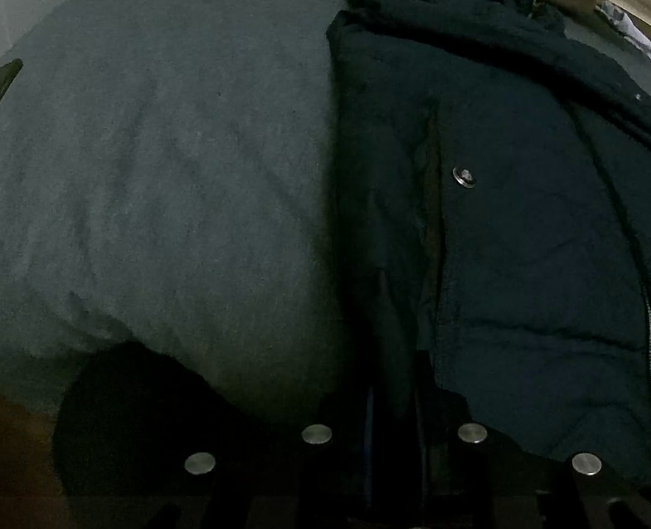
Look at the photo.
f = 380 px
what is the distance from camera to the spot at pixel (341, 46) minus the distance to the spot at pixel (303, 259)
~7.8 centimetres
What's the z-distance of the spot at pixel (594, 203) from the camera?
~23.8 centimetres
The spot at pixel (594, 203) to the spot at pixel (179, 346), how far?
~30.3 centimetres
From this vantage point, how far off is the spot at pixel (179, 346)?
~16.2 centimetres
